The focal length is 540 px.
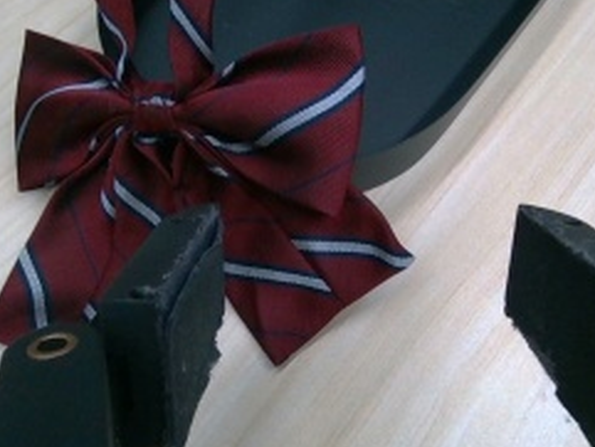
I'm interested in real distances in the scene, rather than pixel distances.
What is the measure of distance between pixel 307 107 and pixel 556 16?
0.546 ft

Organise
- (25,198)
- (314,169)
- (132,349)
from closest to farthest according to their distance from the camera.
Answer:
(132,349), (314,169), (25,198)

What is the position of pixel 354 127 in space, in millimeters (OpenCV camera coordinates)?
(17, -29, 158)

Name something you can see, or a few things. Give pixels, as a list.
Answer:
- bow tie (196, 161)

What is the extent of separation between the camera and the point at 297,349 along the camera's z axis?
183mm

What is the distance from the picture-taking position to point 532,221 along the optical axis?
0.09 metres

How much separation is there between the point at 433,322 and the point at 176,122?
0.364 feet

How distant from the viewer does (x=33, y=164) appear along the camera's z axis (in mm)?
194

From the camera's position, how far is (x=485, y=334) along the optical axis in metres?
0.19

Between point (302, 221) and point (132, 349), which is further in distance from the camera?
point (302, 221)

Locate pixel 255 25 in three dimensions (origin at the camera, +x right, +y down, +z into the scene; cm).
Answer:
(-1.9, -8.9, 24.0)

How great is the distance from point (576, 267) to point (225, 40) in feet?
0.64

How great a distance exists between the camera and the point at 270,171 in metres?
0.17

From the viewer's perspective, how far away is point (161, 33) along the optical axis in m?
0.24

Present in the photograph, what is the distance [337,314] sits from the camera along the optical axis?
0.19 metres

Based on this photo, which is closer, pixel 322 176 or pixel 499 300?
pixel 322 176

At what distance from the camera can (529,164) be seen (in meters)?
0.22

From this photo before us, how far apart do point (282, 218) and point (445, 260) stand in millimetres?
65
